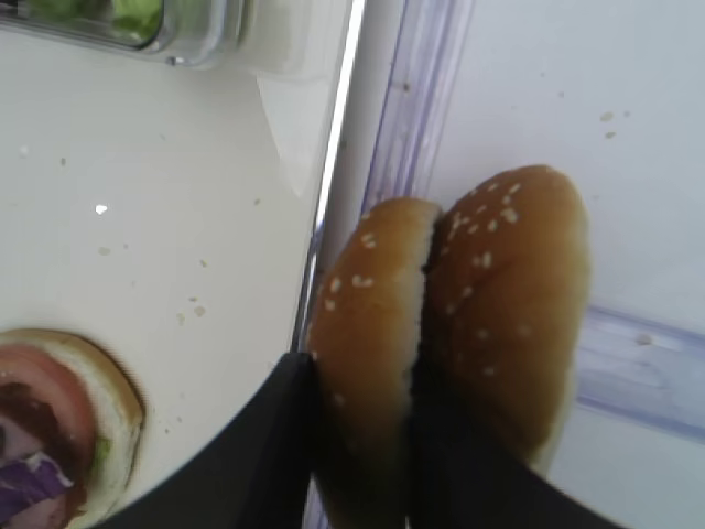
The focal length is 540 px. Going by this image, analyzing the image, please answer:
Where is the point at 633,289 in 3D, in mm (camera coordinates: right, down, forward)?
(87, 13, 168)

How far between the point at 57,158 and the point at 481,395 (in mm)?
178

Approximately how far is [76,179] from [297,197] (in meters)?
0.087

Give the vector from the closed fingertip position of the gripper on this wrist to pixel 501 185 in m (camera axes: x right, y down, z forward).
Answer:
(0.035, -0.048, 0.008)

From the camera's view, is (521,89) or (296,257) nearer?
(521,89)

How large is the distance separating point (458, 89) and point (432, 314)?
3.11 inches

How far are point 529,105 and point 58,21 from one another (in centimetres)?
14.9

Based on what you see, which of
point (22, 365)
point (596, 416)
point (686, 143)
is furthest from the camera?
point (22, 365)

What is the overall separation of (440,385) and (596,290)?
0.307ft

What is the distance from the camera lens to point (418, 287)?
106 millimetres

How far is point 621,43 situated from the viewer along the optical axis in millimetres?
154

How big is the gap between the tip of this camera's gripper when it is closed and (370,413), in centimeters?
2.1

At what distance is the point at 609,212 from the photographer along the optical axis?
16.5cm

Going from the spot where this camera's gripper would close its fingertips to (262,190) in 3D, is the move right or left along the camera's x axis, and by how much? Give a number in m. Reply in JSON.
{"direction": "left", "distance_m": 0.032}

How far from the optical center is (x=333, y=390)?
102 mm

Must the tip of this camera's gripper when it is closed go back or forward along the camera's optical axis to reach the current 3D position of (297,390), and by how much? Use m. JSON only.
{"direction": "back", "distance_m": 0.019}

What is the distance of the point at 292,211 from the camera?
18.8cm

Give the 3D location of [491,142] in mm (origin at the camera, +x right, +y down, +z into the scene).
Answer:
(42, -33, 168)

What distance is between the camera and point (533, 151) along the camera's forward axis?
16.6cm

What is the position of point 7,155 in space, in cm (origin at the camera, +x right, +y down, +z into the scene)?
(-13.4, -3.5, 20.9)

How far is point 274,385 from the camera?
101 mm

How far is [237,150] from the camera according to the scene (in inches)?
7.36

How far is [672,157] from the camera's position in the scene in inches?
6.20

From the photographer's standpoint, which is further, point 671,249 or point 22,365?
point 22,365

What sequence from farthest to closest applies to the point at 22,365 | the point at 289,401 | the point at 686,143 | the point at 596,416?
the point at 22,365 > the point at 596,416 > the point at 686,143 > the point at 289,401

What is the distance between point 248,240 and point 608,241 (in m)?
0.120
